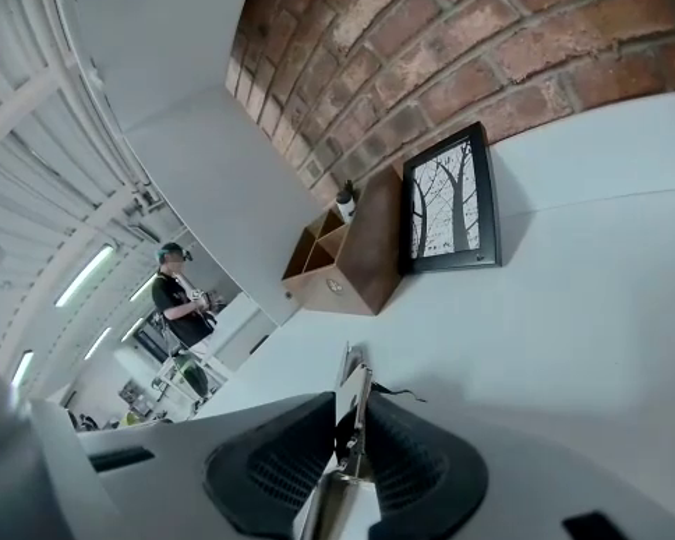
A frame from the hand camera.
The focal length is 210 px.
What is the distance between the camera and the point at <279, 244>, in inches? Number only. 16.2
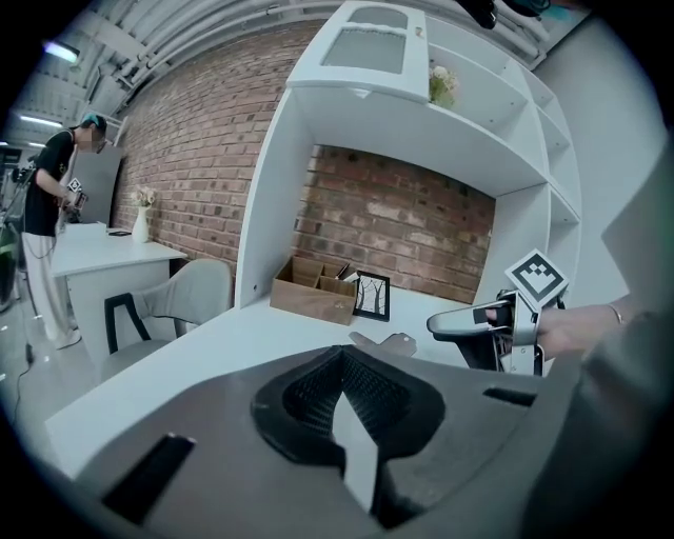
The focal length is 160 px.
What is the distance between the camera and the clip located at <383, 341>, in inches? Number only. 10.8
